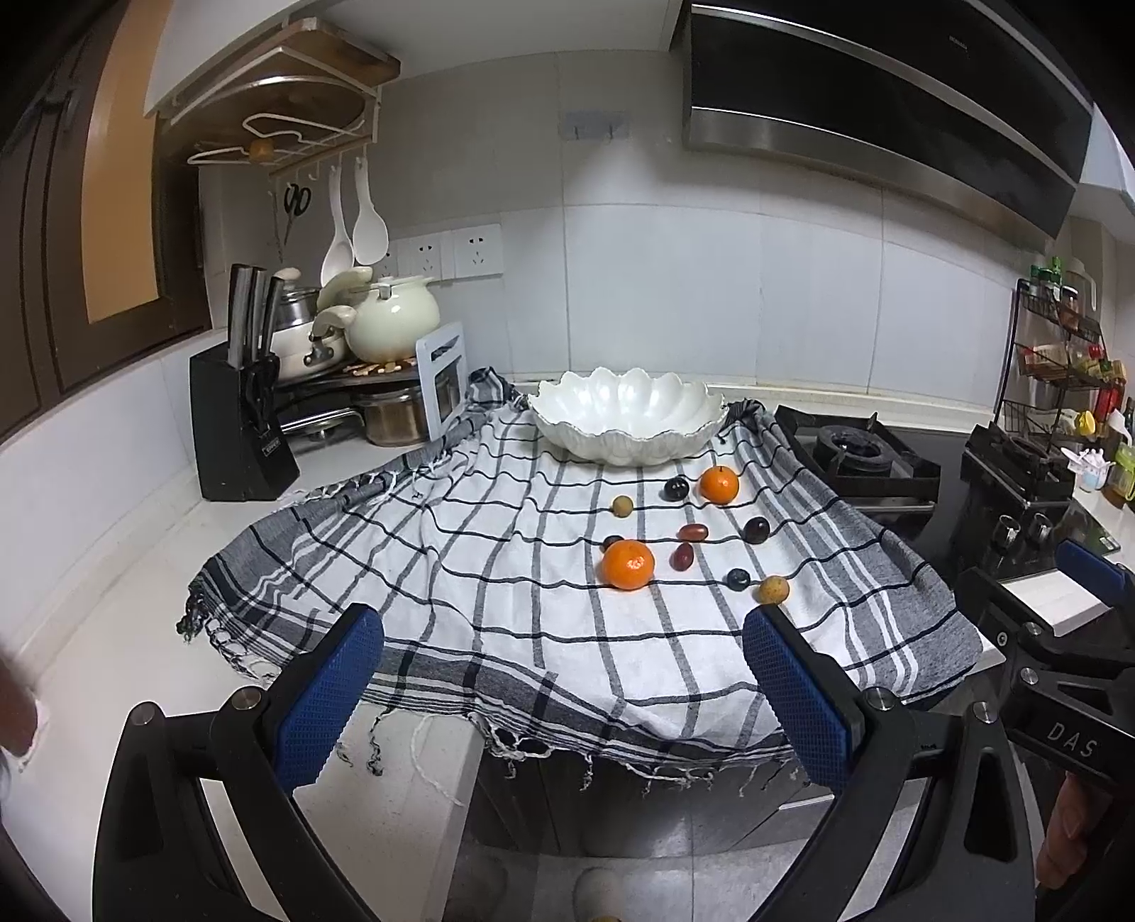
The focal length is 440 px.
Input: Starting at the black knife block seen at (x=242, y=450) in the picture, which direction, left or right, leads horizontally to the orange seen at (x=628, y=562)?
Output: right
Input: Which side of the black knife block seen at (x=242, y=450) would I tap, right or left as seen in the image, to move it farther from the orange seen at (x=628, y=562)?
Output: right
